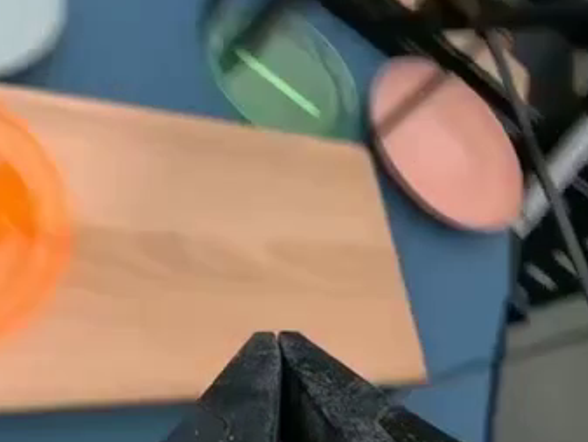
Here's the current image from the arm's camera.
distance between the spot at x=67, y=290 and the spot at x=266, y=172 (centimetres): 17.5
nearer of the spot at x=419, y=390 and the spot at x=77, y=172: spot at x=77, y=172
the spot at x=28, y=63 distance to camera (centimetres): 39.4
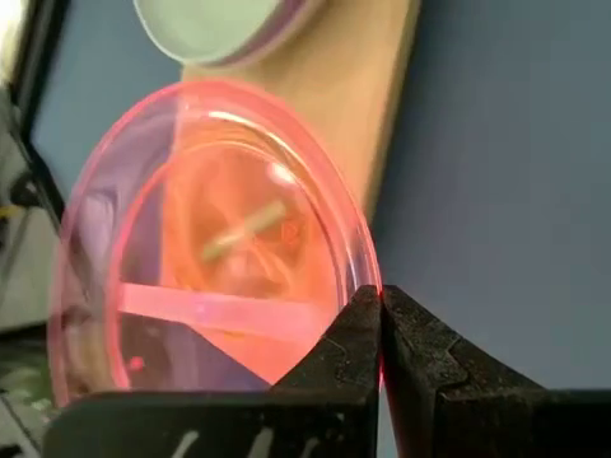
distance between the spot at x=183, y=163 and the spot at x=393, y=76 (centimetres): 13.7
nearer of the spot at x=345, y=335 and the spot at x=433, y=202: spot at x=345, y=335
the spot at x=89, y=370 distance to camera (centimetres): 16.3
